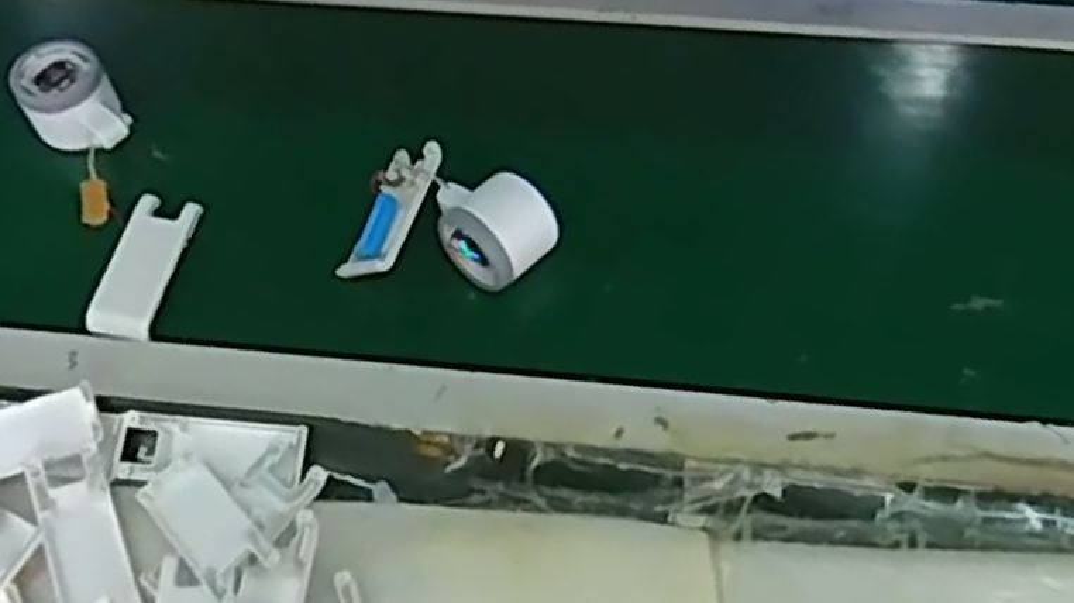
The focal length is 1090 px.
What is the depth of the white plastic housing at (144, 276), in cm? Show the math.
Edges: (157, 195), (97, 334)
Actual size ≈ 9.7 cm
Size in pixels = √((157 - 97)² + (334 - 195)²) = 151 px
Distance from the camera = focal length · actual size / size in pixels = 1090 · 9.7 / 151 = 70.0 cm
